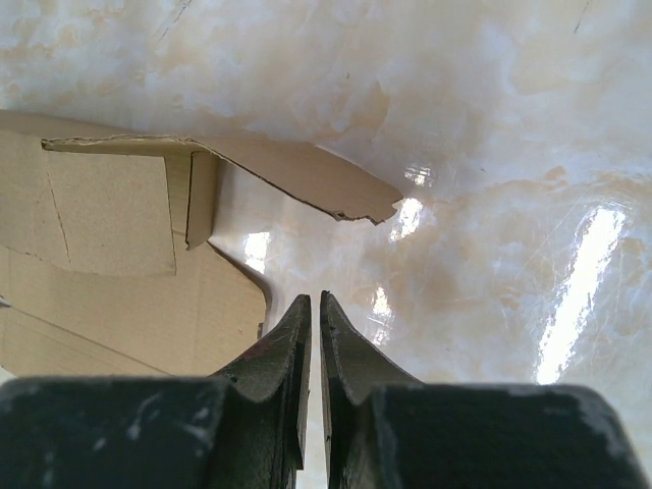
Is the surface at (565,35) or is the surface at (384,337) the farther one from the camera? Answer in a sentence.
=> Measured from the camera, the farther of the surface at (565,35) and the surface at (384,337) is the surface at (384,337).
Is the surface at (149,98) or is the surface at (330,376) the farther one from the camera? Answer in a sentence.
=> Measured from the camera, the farther of the surface at (149,98) and the surface at (330,376) is the surface at (149,98).
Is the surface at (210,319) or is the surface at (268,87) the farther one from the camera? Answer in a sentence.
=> Measured from the camera, the farther of the surface at (210,319) and the surface at (268,87) is the surface at (210,319).
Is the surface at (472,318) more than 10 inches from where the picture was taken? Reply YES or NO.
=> NO
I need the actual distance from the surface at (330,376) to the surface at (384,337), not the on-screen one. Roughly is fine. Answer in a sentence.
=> As the crow flies, the surface at (330,376) to the surface at (384,337) is 5 inches.
